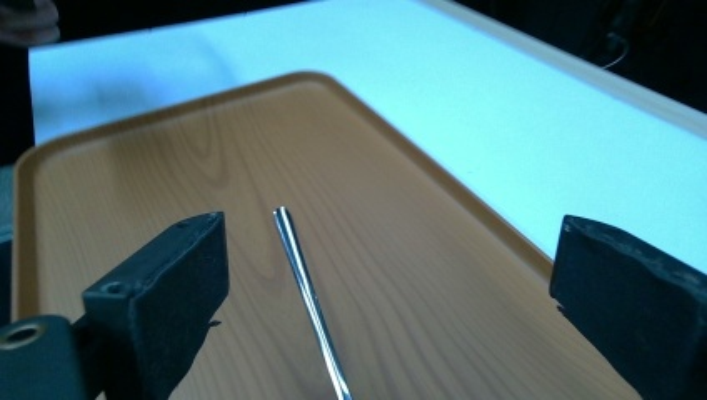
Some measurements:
How much extra distance from the camera does the point at (324,160) have compared with the point at (335,284)? I need it in inches. Leave out the unit. 3.0
Depth to the point at (404,144), please. I need it in inches. Leave out the unit. 11.7
how much farther is the point at (409,157) compared to the point at (601,357)
I need it in inches. Leave out the unit. 4.2
Do you think the point at (345,85) or the point at (686,45) is closer to the camera? point at (345,85)
